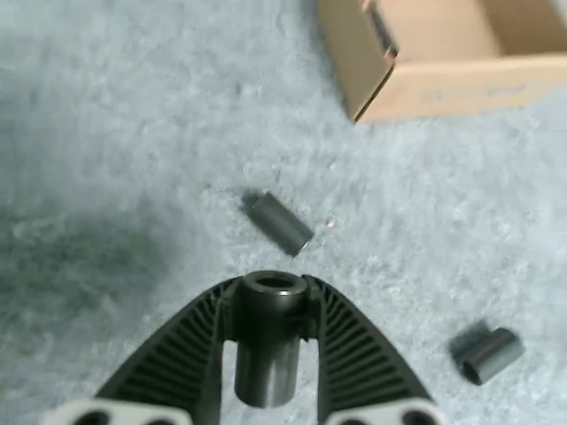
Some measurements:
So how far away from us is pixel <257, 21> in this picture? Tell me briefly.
Along the camera's viewing axis, pixel <257, 21> is 260 millimetres out.
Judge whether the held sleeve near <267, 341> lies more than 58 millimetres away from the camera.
Yes
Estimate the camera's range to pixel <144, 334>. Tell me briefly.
The estimated depth of pixel <144, 334> from the camera is 183 millimetres.
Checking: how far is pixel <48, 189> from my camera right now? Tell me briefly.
Pixel <48, 189> sits 192 millimetres from the camera.
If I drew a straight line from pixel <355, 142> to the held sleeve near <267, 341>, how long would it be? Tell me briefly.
The actual distance between pixel <355, 142> and the held sleeve near <267, 341> is close to 166 millimetres.
